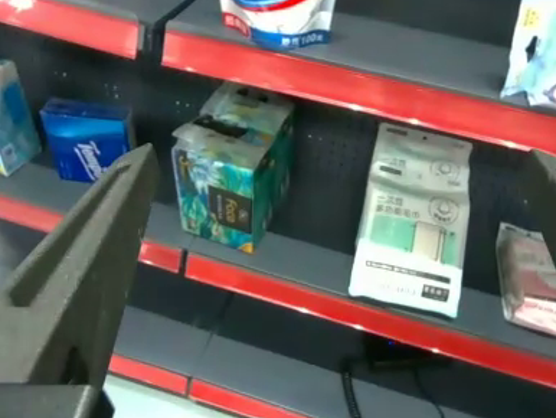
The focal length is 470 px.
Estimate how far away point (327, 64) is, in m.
0.508
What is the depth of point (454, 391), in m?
1.063
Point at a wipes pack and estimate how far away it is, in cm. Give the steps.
Pixel: (409, 257)
Endpoints: (364, 210), (466, 229)
Apparent size = √((466 − 364)² + (229 − 210)²) = 104 px
Actual size ≈ 17.3 cm
Distance from the camera = focal length × actual size / apparent size = 470 × 17.3 / 104 = 78.2 cm
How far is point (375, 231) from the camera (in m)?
0.783
